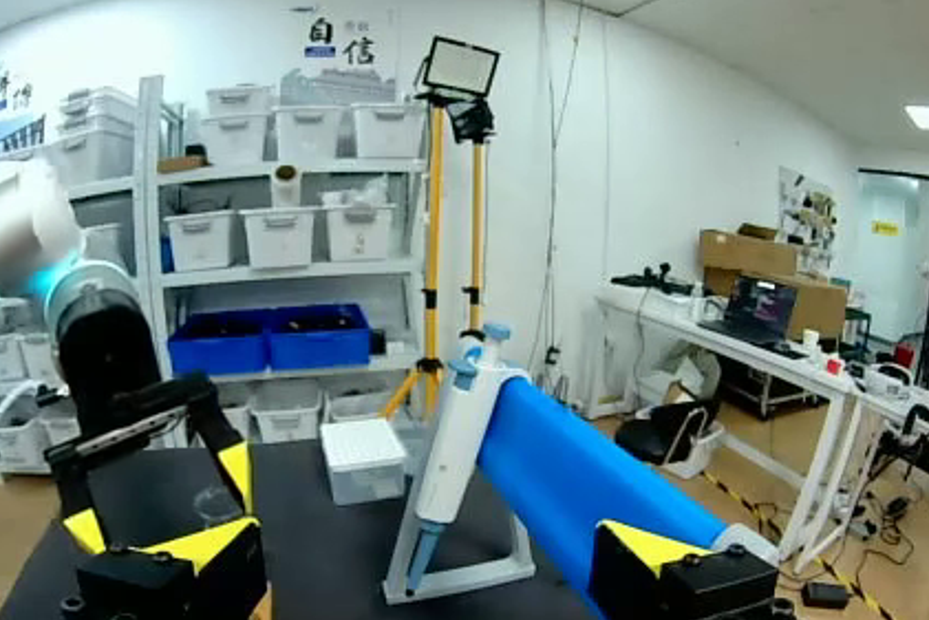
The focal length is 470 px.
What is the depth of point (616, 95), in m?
2.428
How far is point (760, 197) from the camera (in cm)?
294.5
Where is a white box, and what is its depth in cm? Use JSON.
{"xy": [365, 455], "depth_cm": 61.2}
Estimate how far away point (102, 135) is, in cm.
139.4
